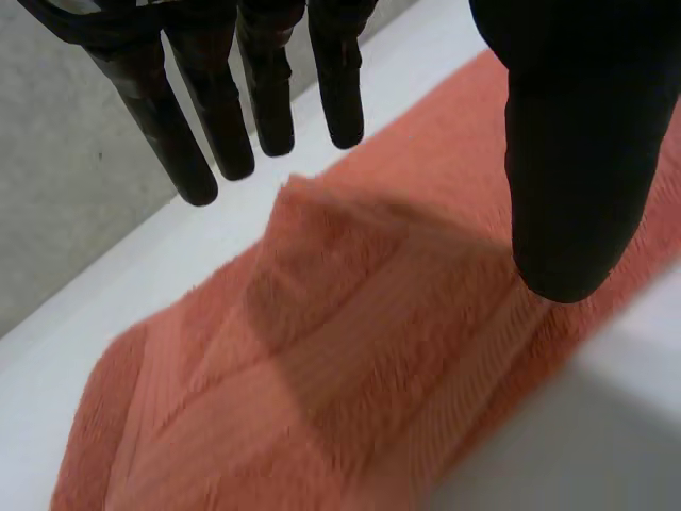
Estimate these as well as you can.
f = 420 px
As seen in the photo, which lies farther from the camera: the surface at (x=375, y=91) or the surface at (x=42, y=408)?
The surface at (x=375, y=91)
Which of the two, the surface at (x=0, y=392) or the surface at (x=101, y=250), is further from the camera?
The surface at (x=101, y=250)
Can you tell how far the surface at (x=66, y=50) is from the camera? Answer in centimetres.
Approximately 49.8 centimeters
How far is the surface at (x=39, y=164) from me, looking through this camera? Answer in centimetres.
Approximately 51.9 centimeters
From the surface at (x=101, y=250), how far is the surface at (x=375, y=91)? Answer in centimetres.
Approximately 42.9 centimeters
